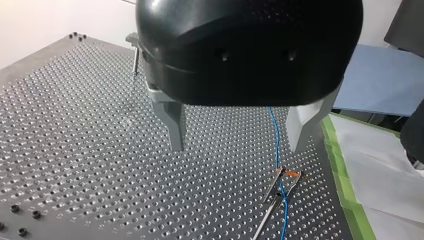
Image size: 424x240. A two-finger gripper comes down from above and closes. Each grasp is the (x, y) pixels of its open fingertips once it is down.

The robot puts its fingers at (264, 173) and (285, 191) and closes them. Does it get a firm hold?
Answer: Yes

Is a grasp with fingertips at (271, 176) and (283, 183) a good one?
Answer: Yes

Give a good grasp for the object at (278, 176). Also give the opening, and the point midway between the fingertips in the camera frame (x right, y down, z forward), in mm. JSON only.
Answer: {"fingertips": [[270, 175], [284, 186]], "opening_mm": 30, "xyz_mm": [113, 94, 555]}

